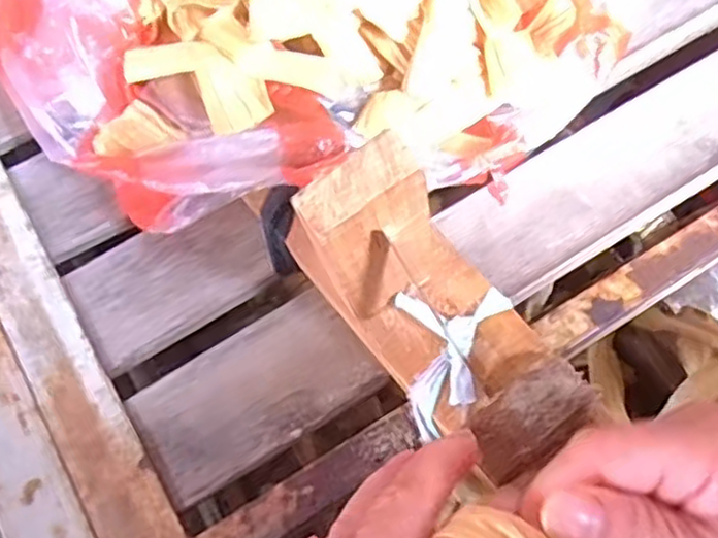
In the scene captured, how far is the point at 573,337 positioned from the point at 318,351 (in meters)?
0.121

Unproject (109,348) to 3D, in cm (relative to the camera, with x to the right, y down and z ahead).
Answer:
(-11.8, 3.8, 35.8)

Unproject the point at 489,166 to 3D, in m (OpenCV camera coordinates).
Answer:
(0.065, -0.051, 0.362)

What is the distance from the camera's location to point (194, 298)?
365 millimetres

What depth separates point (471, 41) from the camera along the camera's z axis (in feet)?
1.258

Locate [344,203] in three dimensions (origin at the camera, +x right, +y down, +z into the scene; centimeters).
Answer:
(-0.5, -2.1, 24.2)

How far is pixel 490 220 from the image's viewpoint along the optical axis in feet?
1.214

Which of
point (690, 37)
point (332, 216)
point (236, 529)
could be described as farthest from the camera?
point (690, 37)

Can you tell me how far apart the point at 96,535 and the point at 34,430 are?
0.188ft

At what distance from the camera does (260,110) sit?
1.174 ft

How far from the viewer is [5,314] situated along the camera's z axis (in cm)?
36.7

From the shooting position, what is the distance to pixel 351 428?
20.38 inches

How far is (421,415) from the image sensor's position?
0.318 metres

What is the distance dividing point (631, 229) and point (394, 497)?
0.204m

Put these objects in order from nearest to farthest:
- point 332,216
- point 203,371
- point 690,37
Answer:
point 332,216 → point 203,371 → point 690,37

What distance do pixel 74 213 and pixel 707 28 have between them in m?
0.364

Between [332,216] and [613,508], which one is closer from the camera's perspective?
[613,508]

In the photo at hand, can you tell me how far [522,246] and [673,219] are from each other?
0.082m

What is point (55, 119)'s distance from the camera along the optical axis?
37.9cm

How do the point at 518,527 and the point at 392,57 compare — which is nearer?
the point at 518,527

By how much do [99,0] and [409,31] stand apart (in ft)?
0.529

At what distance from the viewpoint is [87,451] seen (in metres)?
0.339
